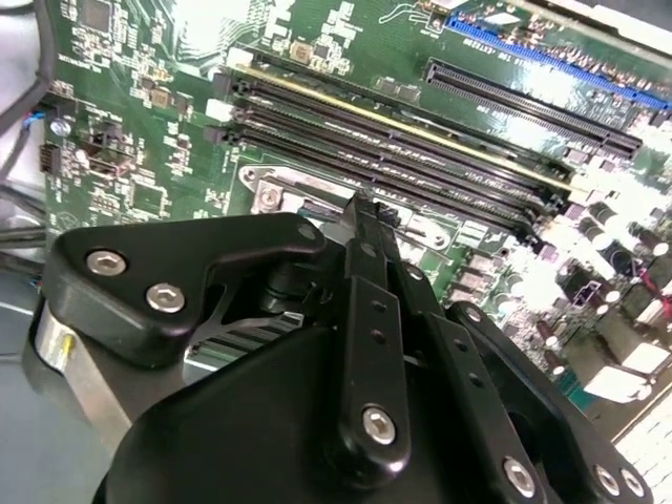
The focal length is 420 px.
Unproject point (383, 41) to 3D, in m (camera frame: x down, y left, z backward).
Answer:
(-0.080, -0.019, -0.160)

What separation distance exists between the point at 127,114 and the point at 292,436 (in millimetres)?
171

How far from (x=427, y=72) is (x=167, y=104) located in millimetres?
109

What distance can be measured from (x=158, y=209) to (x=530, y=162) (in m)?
0.173

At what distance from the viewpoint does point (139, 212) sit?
20.6 cm

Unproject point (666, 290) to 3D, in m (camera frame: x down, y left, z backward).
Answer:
(0.018, -0.150, -0.186)

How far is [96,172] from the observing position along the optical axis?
18.2 centimetres

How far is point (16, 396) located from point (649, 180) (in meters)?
0.303

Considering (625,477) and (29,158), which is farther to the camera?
(29,158)

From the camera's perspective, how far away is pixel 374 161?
0.180 metres

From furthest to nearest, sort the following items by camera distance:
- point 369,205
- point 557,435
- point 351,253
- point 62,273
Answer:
point 369,205 → point 351,253 → point 557,435 → point 62,273

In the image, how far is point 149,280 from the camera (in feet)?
0.238

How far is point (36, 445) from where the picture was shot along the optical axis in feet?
0.591

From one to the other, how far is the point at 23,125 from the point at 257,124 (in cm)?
9.2

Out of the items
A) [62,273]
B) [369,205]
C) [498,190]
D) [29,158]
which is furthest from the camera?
[29,158]

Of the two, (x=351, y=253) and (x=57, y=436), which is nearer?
(x=351, y=253)

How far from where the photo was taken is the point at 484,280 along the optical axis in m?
0.206

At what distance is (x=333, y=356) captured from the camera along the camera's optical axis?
0.260 feet

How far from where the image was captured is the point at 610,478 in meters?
0.078

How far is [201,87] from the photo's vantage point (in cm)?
17.4

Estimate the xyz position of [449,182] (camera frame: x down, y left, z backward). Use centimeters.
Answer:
(-3.0, -5.0, -18.2)

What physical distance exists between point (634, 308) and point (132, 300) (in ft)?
0.718

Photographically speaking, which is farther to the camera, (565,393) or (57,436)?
(565,393)
